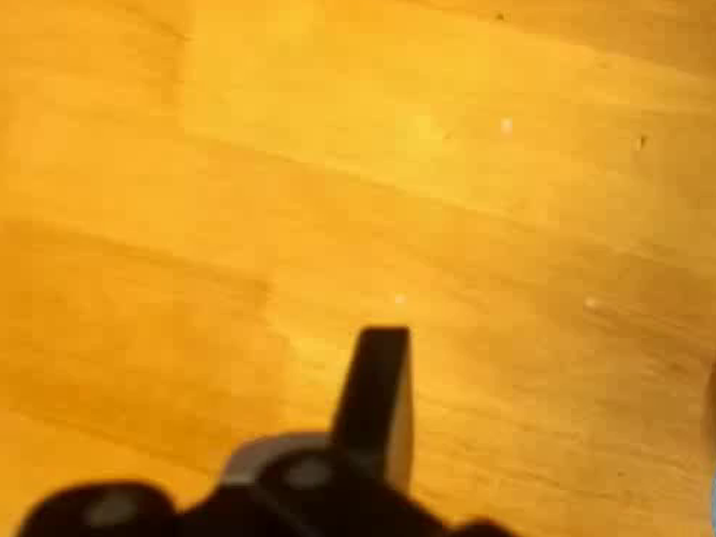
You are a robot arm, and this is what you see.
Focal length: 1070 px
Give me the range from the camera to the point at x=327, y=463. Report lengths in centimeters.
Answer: Roughly 11.7 centimeters from the viewpoint.
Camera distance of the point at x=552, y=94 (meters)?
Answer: It's about 0.468 meters away.
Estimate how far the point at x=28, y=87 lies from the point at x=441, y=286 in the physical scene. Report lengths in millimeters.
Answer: Straight line: 233 millimeters.
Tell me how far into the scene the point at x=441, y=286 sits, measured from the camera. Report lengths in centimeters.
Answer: I'd estimate 49.3 centimeters.
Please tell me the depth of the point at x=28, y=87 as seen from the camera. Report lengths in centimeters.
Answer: Somewhere near 56.4 centimeters.
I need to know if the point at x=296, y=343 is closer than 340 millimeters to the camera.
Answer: No.
